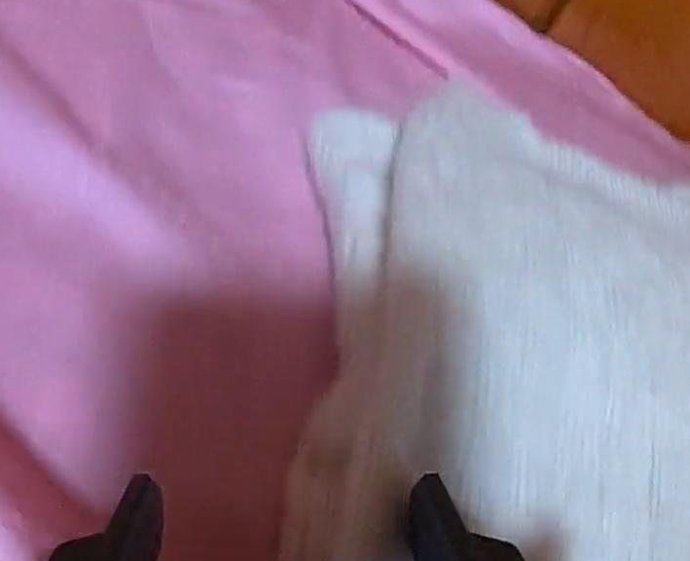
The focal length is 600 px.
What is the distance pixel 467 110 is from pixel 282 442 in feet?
0.567

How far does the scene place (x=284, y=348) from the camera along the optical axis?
0.570 ft

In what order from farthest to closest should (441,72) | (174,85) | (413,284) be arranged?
(441,72)
(174,85)
(413,284)

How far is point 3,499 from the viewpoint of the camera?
4.26 inches

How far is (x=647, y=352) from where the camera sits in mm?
184

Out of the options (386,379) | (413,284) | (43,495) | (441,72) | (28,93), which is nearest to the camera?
(43,495)

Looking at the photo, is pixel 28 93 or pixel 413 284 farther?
pixel 28 93

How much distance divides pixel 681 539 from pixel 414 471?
93mm

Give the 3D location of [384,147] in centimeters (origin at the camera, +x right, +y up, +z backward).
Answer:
(1.6, 5.1, -22.7)

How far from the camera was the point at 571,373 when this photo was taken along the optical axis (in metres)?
0.167

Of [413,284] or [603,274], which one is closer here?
[413,284]

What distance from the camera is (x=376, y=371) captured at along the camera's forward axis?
0.491 ft

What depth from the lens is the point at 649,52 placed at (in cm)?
47.9

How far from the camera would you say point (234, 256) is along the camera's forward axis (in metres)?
0.187

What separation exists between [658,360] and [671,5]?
1.393 feet

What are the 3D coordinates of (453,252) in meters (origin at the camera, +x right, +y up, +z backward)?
(0.033, 0.009, -0.179)

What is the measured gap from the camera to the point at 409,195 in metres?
0.194

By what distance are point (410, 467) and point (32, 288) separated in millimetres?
113

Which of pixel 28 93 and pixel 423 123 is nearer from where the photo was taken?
pixel 28 93

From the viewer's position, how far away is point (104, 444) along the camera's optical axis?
13.4 cm

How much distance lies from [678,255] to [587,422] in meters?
0.118

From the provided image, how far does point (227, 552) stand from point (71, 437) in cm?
4.7

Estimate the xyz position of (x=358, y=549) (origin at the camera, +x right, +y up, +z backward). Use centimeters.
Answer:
(0.4, -5.6, -11.7)
